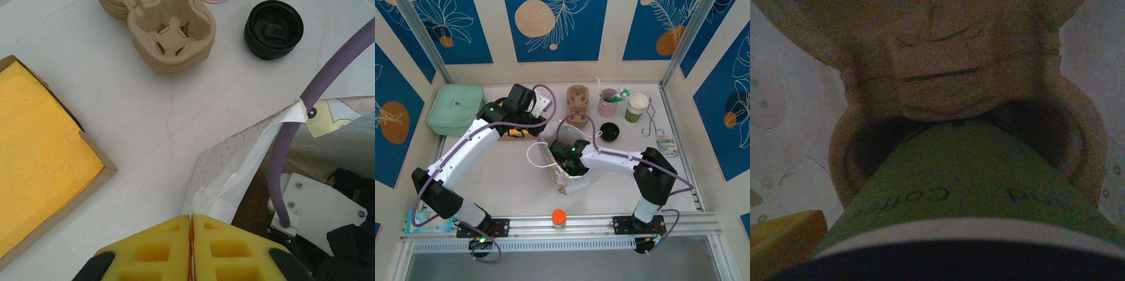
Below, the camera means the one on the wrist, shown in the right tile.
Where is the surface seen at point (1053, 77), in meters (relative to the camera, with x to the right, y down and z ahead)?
(0.042, -0.023, 0.081)

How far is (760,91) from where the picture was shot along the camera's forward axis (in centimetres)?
11.7

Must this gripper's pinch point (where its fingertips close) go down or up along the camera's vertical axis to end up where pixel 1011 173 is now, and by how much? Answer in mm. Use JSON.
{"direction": "up", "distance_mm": 25}

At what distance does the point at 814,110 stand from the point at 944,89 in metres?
0.076

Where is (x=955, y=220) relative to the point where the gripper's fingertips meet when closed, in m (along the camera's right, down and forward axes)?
(0.003, -0.017, -0.047)

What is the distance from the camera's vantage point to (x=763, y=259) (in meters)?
0.063

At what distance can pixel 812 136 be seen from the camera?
0.126 metres

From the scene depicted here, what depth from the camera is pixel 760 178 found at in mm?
142

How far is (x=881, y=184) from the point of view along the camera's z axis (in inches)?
2.51

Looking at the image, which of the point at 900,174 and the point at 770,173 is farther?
the point at 770,173

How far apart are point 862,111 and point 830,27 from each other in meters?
0.031

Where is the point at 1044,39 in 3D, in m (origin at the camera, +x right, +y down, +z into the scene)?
(0.037, -0.034, 0.077)

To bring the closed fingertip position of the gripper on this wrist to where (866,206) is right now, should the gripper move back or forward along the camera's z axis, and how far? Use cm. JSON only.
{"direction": "back", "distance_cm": 3.7}

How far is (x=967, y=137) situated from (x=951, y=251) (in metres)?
0.040

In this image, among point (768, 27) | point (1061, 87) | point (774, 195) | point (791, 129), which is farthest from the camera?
point (774, 195)

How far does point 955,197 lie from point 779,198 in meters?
0.144

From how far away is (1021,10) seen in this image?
7.6 cm

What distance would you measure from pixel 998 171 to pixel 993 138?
0.019 metres

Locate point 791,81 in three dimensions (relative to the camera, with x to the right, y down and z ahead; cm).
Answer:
(-7.2, -2.9, 11.4)

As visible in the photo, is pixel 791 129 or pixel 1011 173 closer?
pixel 1011 173

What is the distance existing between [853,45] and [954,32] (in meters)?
0.037

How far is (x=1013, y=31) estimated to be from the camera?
3.11 inches

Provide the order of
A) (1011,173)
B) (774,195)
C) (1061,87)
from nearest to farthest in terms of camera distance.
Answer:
1. (1011,173)
2. (1061,87)
3. (774,195)

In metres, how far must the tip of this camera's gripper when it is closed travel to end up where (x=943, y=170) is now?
0.041

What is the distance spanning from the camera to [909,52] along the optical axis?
8.1cm

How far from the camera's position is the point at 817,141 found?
128 mm

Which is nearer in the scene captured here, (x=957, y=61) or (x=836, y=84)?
(x=957, y=61)
